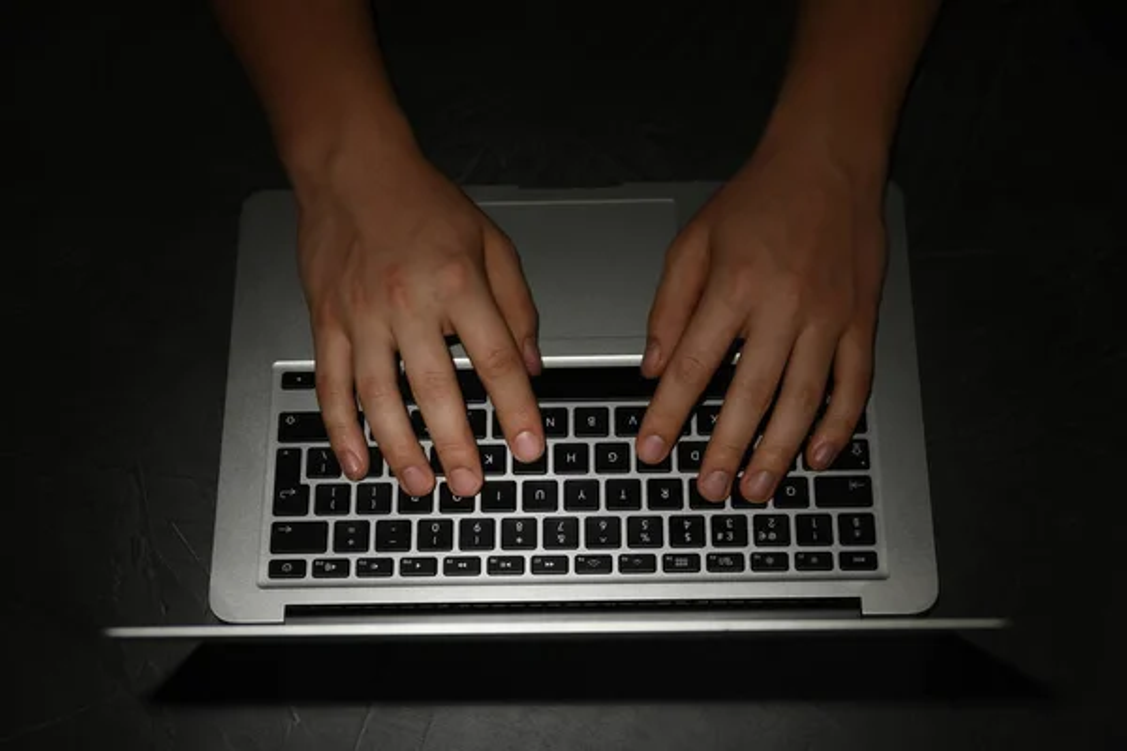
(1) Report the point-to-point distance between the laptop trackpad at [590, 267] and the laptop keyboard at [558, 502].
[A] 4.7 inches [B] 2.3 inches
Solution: [A]
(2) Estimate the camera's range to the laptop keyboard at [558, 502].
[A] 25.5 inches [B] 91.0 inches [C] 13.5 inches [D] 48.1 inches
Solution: [A]
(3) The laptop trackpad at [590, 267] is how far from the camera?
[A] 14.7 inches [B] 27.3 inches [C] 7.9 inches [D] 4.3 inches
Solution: [B]
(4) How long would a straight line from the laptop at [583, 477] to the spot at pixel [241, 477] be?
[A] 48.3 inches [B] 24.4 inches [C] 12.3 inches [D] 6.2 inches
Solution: [D]
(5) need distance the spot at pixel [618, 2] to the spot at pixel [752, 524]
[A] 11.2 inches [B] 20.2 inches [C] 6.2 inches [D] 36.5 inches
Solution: [A]
